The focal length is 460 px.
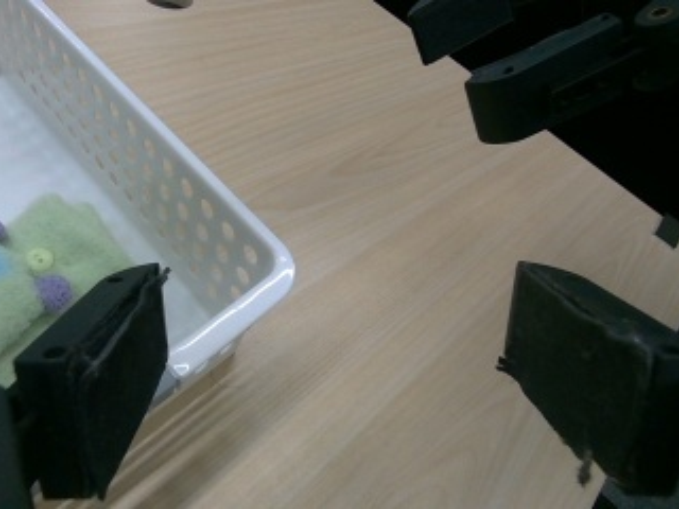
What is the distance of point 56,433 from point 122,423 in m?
0.013

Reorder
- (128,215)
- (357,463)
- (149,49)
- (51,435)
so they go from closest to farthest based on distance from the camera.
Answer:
(51,435) → (357,463) → (128,215) → (149,49)

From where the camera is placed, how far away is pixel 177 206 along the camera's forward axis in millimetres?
218

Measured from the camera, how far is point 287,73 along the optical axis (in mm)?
417

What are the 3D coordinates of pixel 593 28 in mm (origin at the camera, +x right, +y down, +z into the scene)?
(71, -64, 135)

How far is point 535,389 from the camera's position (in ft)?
0.287

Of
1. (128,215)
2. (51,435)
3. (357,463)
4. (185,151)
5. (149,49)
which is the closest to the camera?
(51,435)

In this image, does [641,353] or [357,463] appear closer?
[641,353]

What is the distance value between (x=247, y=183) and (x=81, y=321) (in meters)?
0.252

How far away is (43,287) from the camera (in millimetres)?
179

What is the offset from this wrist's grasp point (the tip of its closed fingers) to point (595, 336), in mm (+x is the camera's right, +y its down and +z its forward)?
(38, 6, -41)

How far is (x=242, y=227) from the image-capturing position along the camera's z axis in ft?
0.617

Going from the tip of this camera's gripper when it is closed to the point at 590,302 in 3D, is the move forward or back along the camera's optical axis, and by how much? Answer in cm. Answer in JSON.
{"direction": "back", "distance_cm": 3.5}

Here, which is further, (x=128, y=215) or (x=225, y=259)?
(x=128, y=215)

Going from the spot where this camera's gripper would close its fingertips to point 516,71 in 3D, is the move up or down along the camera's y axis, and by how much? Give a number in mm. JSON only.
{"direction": "up", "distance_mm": 57}

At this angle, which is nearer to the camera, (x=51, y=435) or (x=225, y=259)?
(x=51, y=435)

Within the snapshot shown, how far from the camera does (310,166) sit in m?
0.347

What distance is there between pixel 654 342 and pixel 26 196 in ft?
0.961

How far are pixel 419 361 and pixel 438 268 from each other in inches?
3.05

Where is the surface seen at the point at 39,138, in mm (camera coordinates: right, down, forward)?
(-192, -74, 276)

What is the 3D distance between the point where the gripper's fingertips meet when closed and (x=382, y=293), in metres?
0.186

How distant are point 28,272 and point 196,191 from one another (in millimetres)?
80

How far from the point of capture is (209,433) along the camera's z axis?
20.9 centimetres

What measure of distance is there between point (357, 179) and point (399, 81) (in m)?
0.174

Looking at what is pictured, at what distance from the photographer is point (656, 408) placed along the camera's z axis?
0.064 m

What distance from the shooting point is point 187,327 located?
236 millimetres

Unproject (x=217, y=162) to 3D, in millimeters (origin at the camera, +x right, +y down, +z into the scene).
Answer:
(-86, -65, 318)
